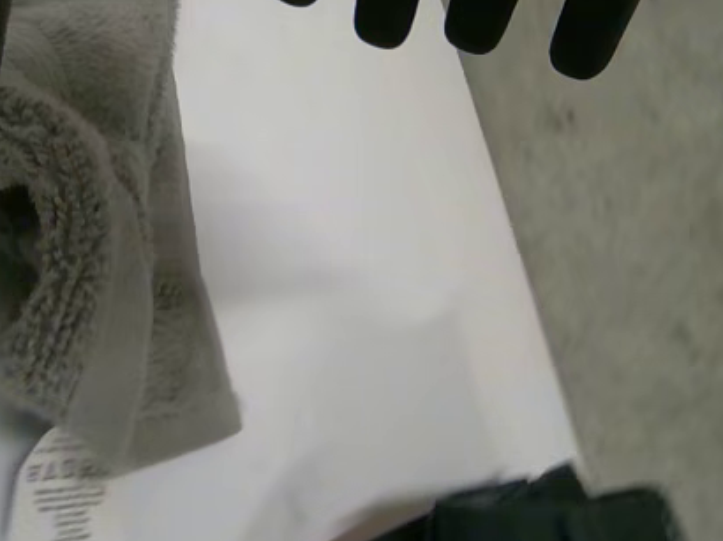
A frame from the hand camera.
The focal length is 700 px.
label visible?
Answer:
Yes.
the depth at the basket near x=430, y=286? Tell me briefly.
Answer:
The camera can't see the basket from here.
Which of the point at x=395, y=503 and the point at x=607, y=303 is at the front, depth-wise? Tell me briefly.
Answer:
Pretty sure it's the point at x=395, y=503.
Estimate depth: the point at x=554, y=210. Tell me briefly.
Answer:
Looks like 63.2 cm.
